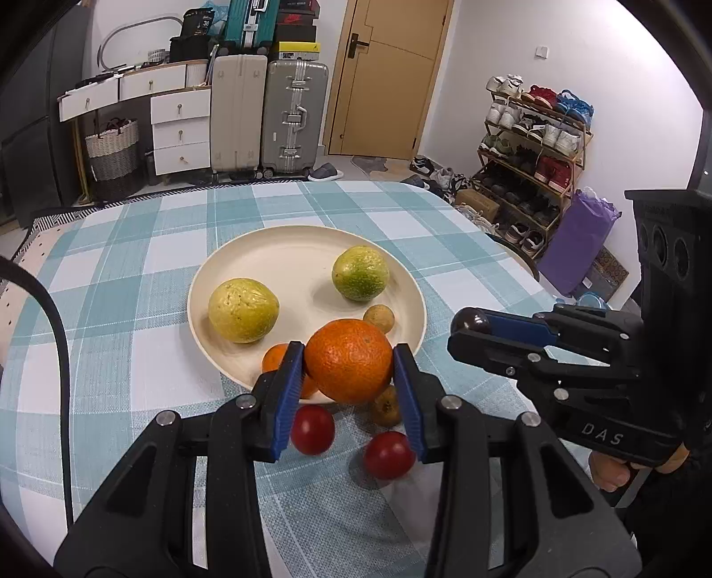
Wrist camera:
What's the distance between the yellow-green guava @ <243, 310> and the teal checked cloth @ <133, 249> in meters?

0.242

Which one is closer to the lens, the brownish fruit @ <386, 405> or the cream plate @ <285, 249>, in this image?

brownish fruit

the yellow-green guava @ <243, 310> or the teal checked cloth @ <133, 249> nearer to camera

yellow-green guava

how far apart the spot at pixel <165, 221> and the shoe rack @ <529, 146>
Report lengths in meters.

2.076

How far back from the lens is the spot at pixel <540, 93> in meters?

1.134

